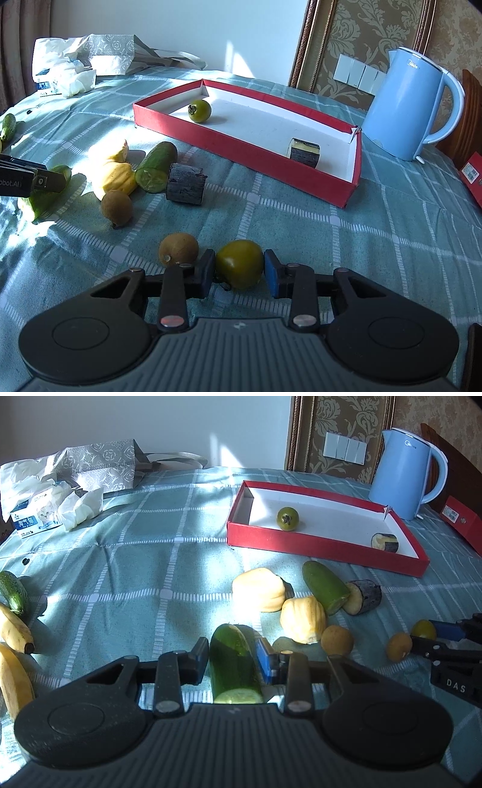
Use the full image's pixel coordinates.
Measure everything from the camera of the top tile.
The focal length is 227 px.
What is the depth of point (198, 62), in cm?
55.5
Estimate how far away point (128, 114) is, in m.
0.33
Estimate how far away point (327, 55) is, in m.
0.54
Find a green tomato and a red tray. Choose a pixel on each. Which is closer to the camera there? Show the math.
Green tomato: at (239, 263), depth ≈ 13.0 cm
Red tray: at (241, 144), depth ≈ 24.2 cm
Depths: 13.0 < 24.2
Closer: green tomato
